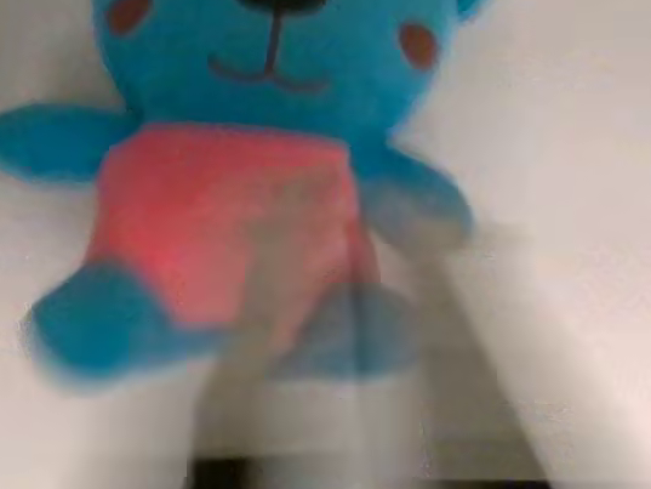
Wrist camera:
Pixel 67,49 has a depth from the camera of 29.4 centimetres.
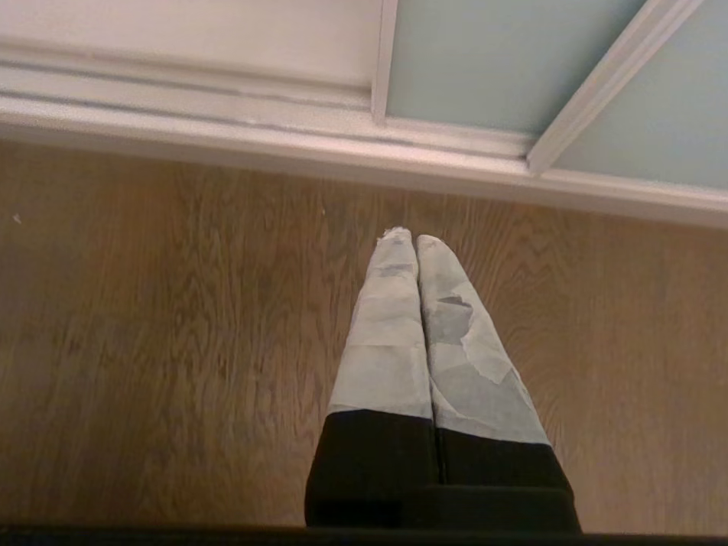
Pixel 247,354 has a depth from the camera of 62.7 centimetres.
